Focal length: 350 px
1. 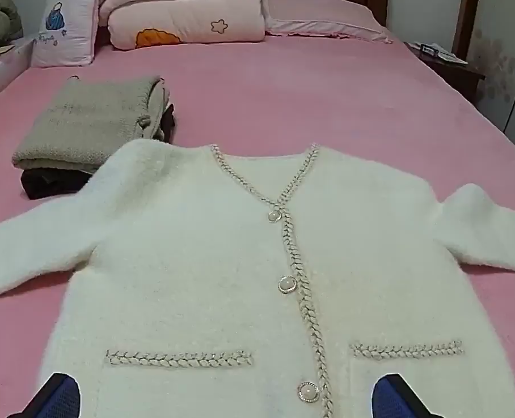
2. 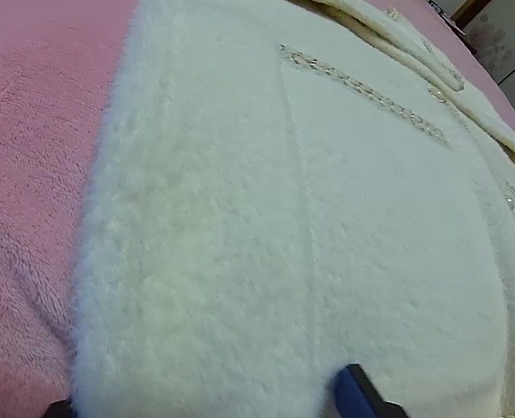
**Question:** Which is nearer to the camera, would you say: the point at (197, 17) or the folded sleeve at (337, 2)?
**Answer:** The point at (197, 17).

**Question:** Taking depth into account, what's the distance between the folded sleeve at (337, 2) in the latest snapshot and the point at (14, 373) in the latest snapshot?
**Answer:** Approx. 35 centimetres.

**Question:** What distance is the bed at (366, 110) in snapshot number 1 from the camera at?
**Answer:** Approx. 85 centimetres.

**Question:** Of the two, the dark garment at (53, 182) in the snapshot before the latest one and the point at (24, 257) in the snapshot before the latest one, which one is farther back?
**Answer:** The dark garment at (53, 182) in the snapshot before the latest one.

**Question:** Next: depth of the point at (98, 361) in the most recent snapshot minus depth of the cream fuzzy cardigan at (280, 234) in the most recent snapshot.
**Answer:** Approx. -4 centimetres.

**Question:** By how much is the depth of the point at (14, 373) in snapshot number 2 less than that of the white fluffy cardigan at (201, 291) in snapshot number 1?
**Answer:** 30 centimetres.

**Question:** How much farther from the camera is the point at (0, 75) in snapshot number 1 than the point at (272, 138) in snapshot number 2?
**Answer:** 92 centimetres.

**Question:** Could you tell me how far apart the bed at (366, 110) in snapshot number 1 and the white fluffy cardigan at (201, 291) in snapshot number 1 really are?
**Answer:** Approx. 68 centimetres.

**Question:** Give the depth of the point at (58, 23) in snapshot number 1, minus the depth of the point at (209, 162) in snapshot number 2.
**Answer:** 99 centimetres.

